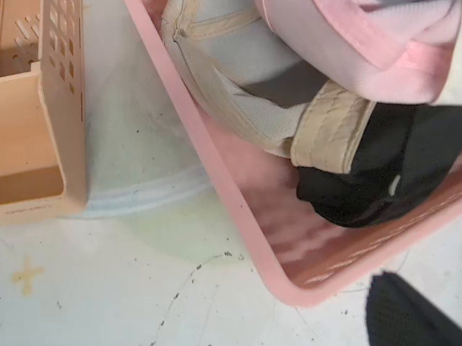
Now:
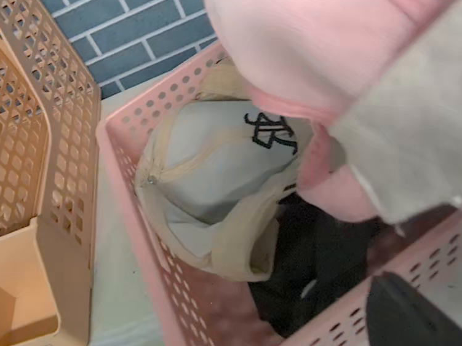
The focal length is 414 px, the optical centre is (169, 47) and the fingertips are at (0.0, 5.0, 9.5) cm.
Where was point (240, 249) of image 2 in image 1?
[338, 142]
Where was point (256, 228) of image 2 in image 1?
[357, 119]
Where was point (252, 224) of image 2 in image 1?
[353, 113]
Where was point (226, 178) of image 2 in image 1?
[275, 46]
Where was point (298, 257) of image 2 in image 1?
[382, 147]
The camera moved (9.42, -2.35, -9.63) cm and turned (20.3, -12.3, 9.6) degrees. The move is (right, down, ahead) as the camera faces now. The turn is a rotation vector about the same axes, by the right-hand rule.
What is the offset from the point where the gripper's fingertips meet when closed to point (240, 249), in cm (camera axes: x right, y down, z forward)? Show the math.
Same point in image 1: (338, 142)
Lens distortion: small
Corrected for the turn = (338, 142) rotated by (-20.3, 12.3, -9.6) degrees = (528, 295)
Disparity in x = 528 - 240 = 288 px
Pixels from centre = 528 - 169 = 359 px
Depth = (focal length * move right - pixels from centre * move ahead) / disparity = (414 * 9.42 - 359 * (-9.63)) / 288 = (3899.88 - (-3457.17)) / 288 = 7357.05 / 288 = 25.5 cm
Right of the camera: about 4.4 cm
Down from the camera: about 11.7 cm
Offset = (right, down, depth) - fingertips = (4.4, 11.7, 25.5) - (0.0, 5.0, 9.5) = (4.4, 6.7, 16.0) cm
If I closed now, would that point be between the fingertips? no
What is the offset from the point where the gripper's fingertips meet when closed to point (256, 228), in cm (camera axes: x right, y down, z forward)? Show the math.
Same point in image 1: (357, 119)
Lens distortion: small
Corrected for the turn = (357, 119) rotated by (-20.3, 12.3, -9.6) degrees = (542, 259)
Disparity in x = 542 - 256 = 286 px
Pixels from centre = 542 - 169 = 373 px
Depth = (focal length * move right - pixels from centre * move ahead) / disparity = (414 * 9.42 - 373 * (-9.63)) / 286 = (3899.88 - (-3591.99)) / 286 = 7491.87 / 286 = 26.2 cm
Right of the camera: about 5.5 cm
Down from the camera: about 10.7 cm
Offset = (right, down, depth) - fingertips = (5.5, 10.7, 26.2) - (0.0, 5.0, 9.5) = (5.5, 5.7, 16.7) cm
If I closed now, would that point be between the fingertips? no
